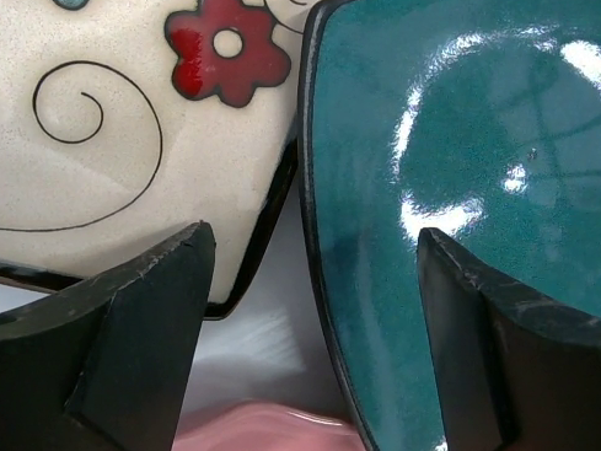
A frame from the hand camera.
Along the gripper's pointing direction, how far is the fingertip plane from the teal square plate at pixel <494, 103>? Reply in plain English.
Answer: About 5.4 cm, forward only.
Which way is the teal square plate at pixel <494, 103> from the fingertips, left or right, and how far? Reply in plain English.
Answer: Should be 6.5 cm to the right.
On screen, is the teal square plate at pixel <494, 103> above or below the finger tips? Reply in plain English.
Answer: In the picture, the teal square plate at pixel <494, 103> is above the finger tips.
